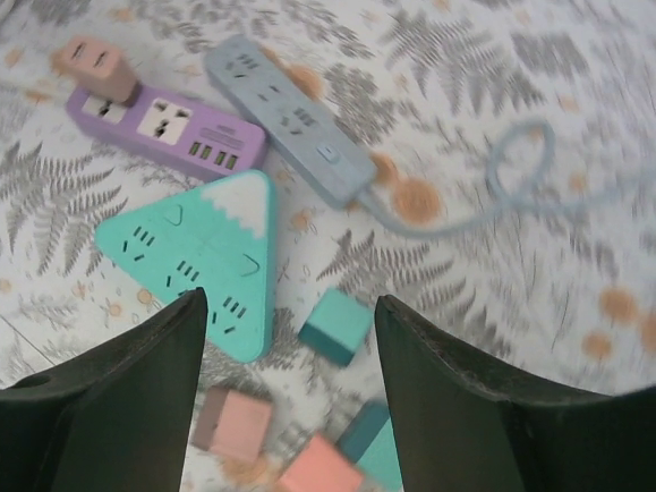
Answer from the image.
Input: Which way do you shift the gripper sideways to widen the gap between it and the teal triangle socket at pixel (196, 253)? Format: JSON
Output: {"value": "right"}
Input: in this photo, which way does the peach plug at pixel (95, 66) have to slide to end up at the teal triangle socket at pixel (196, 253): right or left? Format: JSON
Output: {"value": "right"}
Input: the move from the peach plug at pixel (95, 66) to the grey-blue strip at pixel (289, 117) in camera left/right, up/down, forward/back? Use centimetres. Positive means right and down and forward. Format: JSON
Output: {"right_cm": 13.6, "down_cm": 2.3, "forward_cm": 4.6}
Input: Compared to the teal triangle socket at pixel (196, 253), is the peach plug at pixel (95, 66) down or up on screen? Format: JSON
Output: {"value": "up"}
